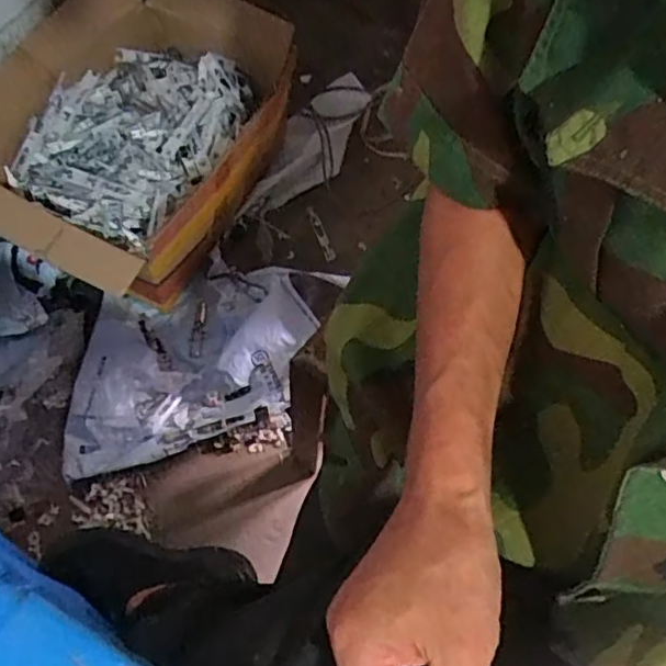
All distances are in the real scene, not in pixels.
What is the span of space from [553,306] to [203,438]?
703mm

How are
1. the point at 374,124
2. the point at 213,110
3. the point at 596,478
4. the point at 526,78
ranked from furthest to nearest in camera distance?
the point at 374,124
the point at 213,110
the point at 596,478
the point at 526,78

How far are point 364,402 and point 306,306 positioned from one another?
53.8 cm

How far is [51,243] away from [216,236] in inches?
11.28

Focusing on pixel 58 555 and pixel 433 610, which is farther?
pixel 58 555

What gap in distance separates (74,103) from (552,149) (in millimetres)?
909

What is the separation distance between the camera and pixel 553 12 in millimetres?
250

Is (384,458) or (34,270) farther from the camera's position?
(34,270)

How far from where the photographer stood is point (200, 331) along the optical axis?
3.332 feet

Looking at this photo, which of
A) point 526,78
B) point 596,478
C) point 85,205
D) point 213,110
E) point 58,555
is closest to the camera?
point 526,78

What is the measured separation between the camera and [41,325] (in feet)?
3.074

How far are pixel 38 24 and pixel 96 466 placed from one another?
68.7 cm

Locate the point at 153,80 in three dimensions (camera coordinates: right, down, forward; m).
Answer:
(-0.304, -0.426, 1.026)

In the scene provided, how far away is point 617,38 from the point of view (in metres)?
0.239

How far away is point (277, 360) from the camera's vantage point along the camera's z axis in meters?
0.987

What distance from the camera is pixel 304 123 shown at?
1.160 m

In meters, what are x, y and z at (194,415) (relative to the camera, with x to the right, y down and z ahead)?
(-0.217, 0.129, 0.982)

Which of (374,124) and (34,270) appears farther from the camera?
(374,124)

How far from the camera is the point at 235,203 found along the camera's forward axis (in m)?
1.063

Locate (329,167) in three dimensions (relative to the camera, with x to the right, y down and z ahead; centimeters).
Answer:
(-0.6, -31.2, 115.1)

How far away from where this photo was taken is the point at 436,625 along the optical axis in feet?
0.941

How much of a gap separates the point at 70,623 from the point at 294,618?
131mm

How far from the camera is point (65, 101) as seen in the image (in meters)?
0.942
